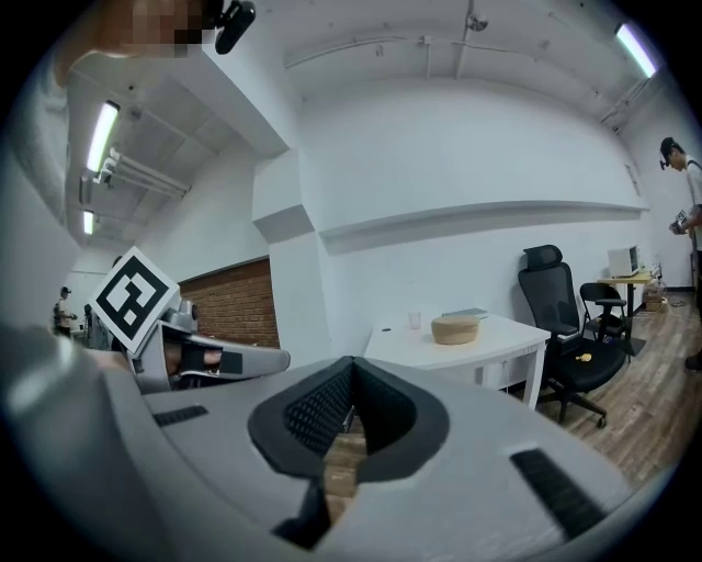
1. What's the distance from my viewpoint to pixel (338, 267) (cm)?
124.8 cm
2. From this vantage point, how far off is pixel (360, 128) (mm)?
1103 mm
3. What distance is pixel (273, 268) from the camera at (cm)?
117.2 cm
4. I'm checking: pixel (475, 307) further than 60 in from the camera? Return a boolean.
false
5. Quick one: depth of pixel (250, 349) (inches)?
4.5 in
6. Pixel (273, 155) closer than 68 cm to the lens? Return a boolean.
false
